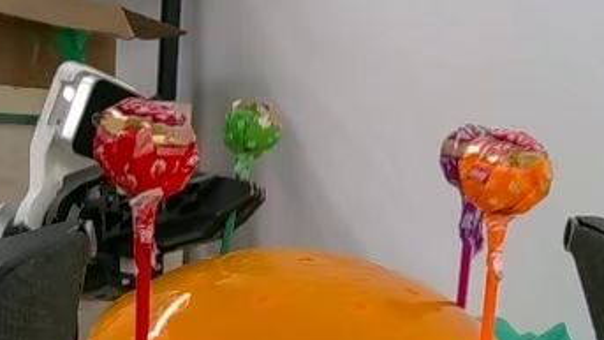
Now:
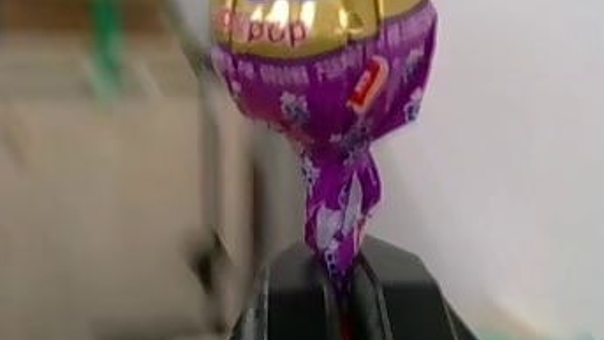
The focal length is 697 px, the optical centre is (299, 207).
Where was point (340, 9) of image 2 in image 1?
moved
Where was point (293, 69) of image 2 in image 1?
moved
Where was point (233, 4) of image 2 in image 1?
moved
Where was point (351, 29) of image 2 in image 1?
moved
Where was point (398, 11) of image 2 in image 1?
moved
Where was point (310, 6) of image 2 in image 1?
moved
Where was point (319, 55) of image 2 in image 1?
moved
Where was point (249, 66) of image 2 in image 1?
moved
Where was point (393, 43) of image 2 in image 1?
moved
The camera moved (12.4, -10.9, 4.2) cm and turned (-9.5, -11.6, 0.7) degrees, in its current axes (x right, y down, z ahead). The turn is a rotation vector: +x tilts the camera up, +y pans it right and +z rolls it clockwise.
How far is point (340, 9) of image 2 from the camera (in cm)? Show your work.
In image 1: it moved, so can't triangulate
Depth by eye: about 7.8 cm
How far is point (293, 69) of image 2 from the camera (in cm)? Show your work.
In image 1: it moved, so can't triangulate
Depth by eye: about 7.8 cm
